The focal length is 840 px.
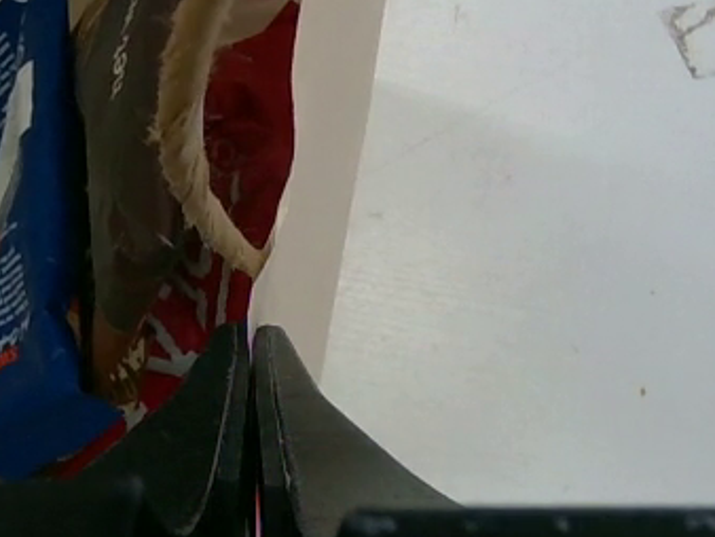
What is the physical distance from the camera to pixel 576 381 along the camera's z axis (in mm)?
456

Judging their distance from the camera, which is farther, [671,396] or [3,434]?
[671,396]

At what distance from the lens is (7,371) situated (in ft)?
0.647

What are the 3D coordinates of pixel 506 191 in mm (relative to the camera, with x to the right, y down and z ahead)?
(80, -42, 463)

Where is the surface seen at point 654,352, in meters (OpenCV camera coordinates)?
(0.157, 0.044, 0.465)

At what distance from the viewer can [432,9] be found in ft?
1.544

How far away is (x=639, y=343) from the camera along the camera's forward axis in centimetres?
46.4

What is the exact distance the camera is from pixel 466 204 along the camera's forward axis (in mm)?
459

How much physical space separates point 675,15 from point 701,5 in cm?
1.7

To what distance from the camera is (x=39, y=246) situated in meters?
0.201

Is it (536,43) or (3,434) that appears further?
(536,43)

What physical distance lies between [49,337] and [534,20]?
0.371 m

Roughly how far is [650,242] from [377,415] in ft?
0.583

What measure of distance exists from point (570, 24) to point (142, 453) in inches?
17.68

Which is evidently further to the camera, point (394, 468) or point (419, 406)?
point (419, 406)

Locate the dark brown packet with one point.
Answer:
(140,127)

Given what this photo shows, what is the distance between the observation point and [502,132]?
0.468 metres

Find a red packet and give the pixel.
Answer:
(248, 127)

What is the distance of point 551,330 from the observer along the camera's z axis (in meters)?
0.457
